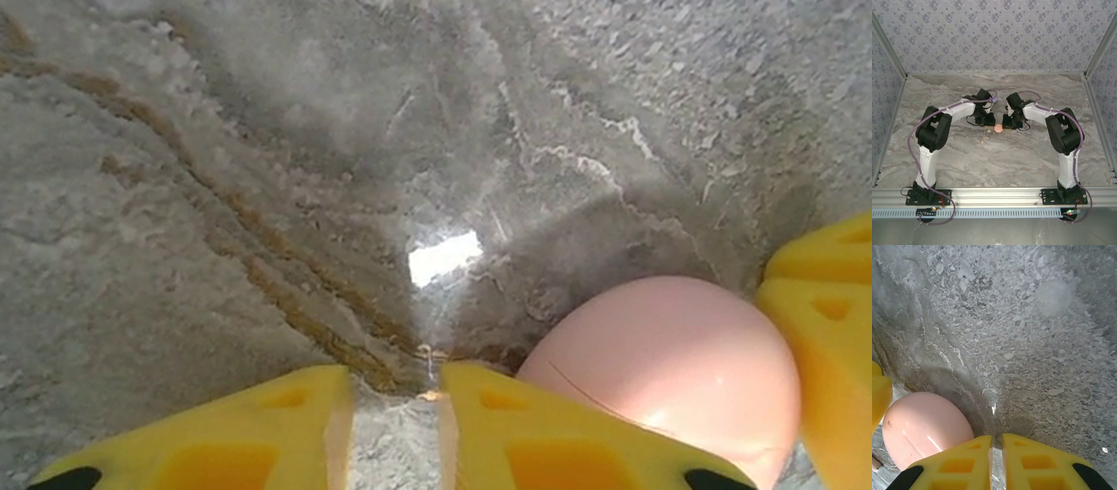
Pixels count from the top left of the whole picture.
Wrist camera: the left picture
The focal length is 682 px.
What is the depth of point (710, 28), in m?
0.098
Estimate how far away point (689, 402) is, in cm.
9.1
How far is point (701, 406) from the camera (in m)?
0.091
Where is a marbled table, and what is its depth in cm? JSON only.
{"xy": [168, 77], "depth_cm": 7.1}
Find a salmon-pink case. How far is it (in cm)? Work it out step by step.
Pixel: (663, 367)
Edges: (573, 310), (799, 417)
Size in the image = sqrt((799 - 573)^2 + (417 - 310)^2) = 250 px
Real size: about 3.6 cm
Depth = focal length * real size / size in the image = 682 * 3.6 / 250 = 9.8 cm
